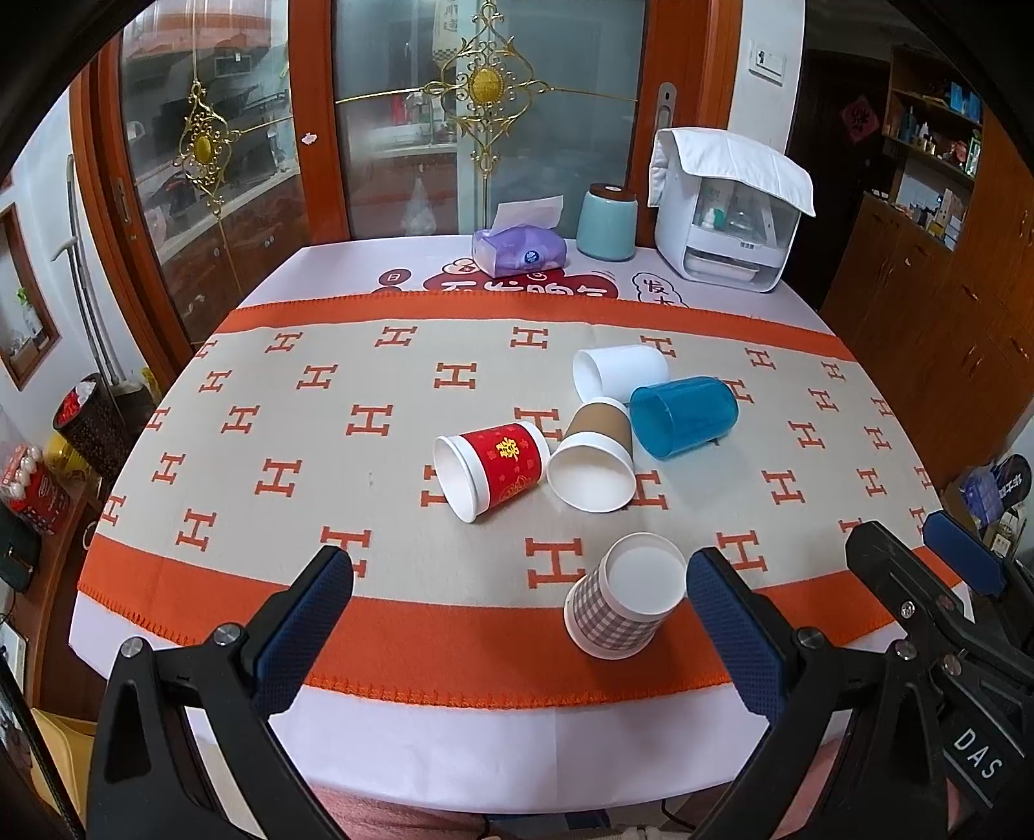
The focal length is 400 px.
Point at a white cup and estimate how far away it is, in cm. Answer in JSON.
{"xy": [605, 371], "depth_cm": 37.5}
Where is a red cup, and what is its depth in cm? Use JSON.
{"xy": [483, 468], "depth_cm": 28.6}
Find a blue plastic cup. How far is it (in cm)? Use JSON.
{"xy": [680, 415], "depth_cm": 33.7}
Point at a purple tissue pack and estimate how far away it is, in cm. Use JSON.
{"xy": [522, 249], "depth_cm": 58.8}
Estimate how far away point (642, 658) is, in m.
0.250
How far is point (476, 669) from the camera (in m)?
0.244
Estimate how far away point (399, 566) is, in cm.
29.3
